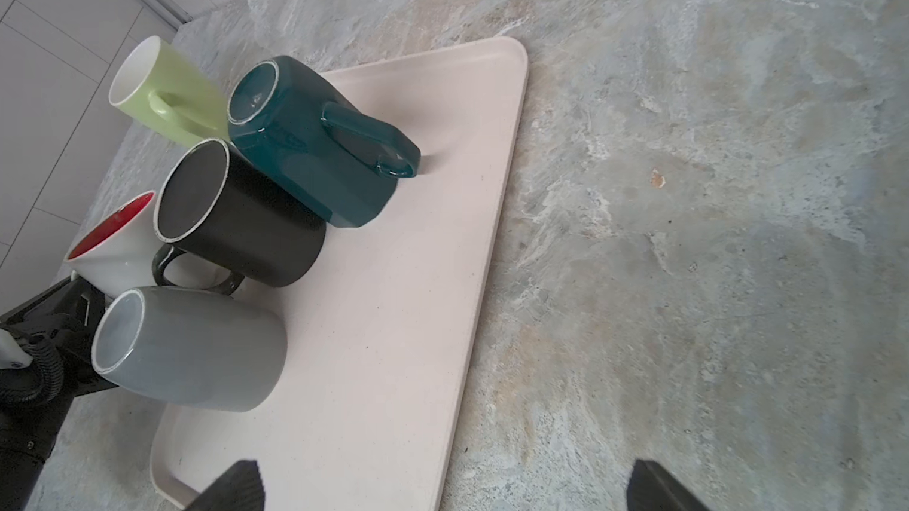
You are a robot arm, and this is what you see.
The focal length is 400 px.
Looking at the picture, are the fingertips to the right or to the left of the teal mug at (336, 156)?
right

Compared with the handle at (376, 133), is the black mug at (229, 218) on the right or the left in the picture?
left

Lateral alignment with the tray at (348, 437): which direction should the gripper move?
left

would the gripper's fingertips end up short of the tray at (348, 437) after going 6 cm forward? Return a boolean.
True

